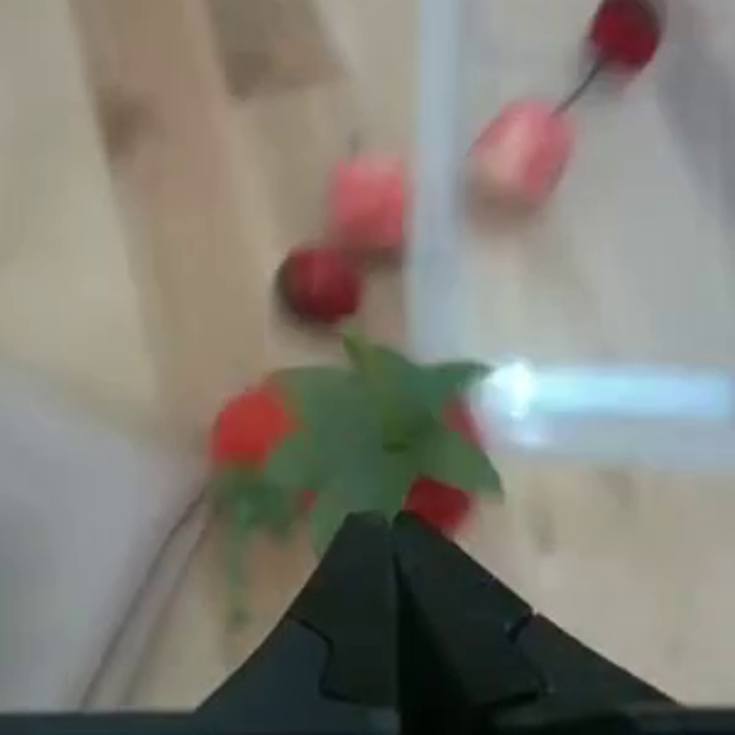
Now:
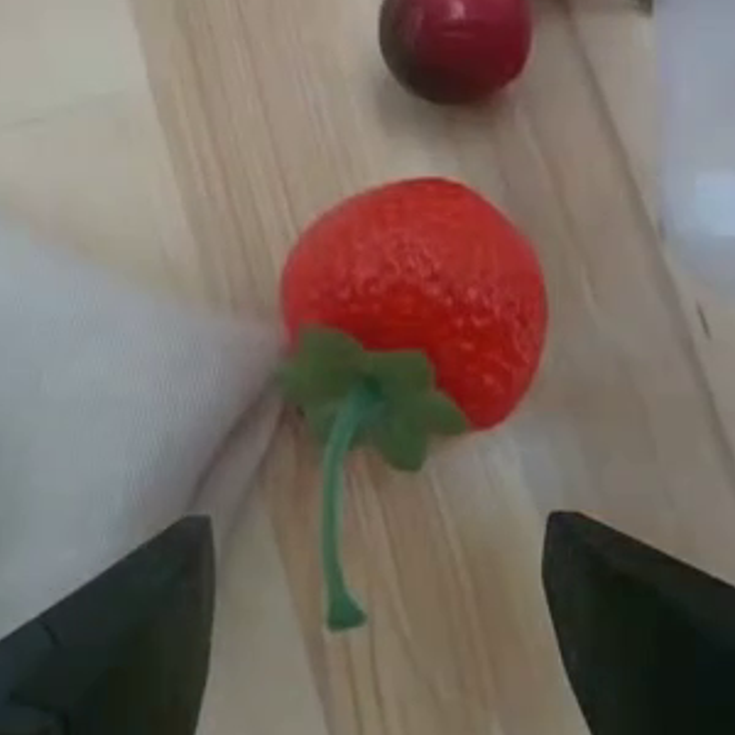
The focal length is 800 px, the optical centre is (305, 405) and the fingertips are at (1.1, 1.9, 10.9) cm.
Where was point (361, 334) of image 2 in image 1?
[249, 463]
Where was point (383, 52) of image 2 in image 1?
[278, 292]
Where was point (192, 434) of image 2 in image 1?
[154, 524]
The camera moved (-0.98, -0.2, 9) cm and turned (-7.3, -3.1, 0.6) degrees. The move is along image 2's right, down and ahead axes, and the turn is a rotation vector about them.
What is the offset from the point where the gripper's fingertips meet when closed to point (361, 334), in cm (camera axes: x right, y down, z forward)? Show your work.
Same point in image 1: (249, 463)
Lens distortion: small
Corrected for the turn = (249, 463) rotated by (7.3, 3.1, -0.6) degrees = (293, 361)
Disparity in x = 293 - 361 = -68 px
Pixels from centre = 293 - 305 = -12 px
Depth = (focal length × move right - pixels from centre × move ahead) / disparity = (800 × (-0.98) - (-12) × 9) / (-68) = (-784 - (-108)) / (-68) = -676 / (-68) = 9.9 cm
Right of the camera = (x - centre x) × depth / focal length = (361 - 305) × 9.9 / 800 = 0.7 cm
Down from the camera = (y - centre y) × depth / focal length = (334 - 405) × 9.9 / 800 = -0.9 cm
From the fingertips = (right, down, depth) - fingertips = (0.7, -0.9, 9.9) - (1.1, 1.9, 10.9) = (-0.4, -2.8, -1.0) cm
Would closing now pinch that exact spot? no
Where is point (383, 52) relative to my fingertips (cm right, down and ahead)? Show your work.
Same point in image 1: (278, 292)
Lens distortion: small
Corrected for the turn = (278, 292) rotated by (7.3, 3.1, -0.6) degrees = (319, 186)
Disparity in y = 186 - 52 = 134 px
Pixels from centre = 186 - 405 = -219 px
Depth = (focal length × move down - pixels from centre × move ahead) / disparity = (800 × (-0.2) - (-219) × 9) / 134 = (-160 - (-1971)) / 134 = 1811 / 134 = 13.5 cm
Right of the camera = (x - centre x) × depth / focal length = (383 - 305) × 13.5 / 800 = 1.3 cm
Down from the camera = (y - centre y) × depth / focal length = (52 - 405) × 13.5 / 800 = -6.0 cm
From the fingertips = (right, down, depth) - fingertips = (1.3, -6.0, 13.5) - (1.1, 1.9, 10.9) = (0.2, -7.9, 2.6) cm
Would closing now pinch that exact spot? no
